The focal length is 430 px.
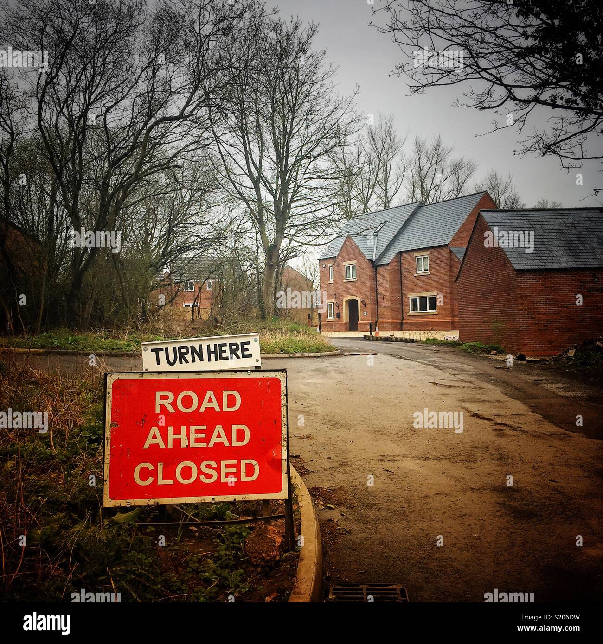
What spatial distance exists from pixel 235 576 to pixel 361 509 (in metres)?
1.92

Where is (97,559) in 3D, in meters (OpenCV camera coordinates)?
(-1.25, 1.46, 2.61)

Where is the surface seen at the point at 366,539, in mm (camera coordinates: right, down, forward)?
(565, 1899, 3719)

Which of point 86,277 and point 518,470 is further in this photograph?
point 86,277

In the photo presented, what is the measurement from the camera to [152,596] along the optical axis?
8.09 ft

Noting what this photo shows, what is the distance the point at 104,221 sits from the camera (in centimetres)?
1853

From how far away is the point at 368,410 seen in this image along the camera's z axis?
27.6 ft

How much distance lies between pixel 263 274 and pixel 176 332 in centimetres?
1009

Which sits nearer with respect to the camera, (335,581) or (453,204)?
(335,581)

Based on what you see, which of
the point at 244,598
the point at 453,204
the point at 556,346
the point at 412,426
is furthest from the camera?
the point at 453,204

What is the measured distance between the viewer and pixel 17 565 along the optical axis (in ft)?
8.21

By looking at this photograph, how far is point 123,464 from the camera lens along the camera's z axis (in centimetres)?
304

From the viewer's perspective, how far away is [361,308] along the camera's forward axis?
1471 inches

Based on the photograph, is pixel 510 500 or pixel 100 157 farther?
pixel 100 157

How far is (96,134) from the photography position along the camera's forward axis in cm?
1917

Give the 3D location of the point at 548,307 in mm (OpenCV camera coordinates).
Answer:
(10684, -631, 18375)

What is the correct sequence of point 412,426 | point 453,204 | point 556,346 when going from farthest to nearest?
point 453,204 → point 556,346 → point 412,426

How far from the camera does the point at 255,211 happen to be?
77.7 feet

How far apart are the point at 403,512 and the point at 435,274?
1190 inches

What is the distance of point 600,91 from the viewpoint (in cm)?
787

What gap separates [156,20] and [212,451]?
19250mm

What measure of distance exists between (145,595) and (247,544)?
84cm

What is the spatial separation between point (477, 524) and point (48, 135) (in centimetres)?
2009
